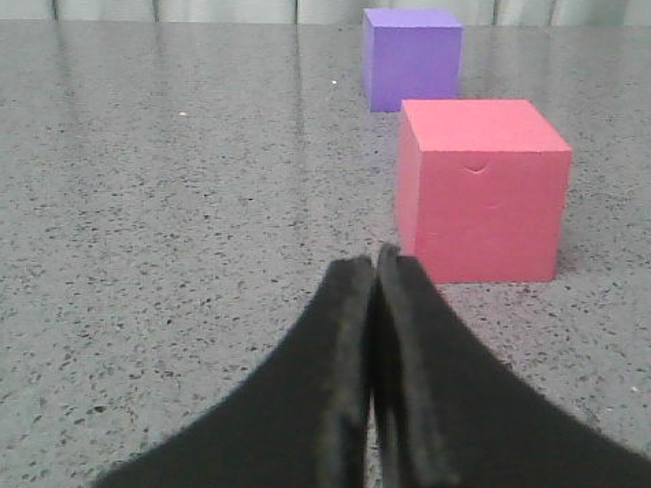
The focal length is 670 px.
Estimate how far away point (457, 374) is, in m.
0.079
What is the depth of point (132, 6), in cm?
68.6
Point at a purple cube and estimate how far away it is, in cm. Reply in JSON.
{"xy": [413, 47], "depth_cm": 44.7}
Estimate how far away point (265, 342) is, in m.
0.241
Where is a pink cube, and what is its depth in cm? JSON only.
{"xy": [483, 162], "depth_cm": 25.5}
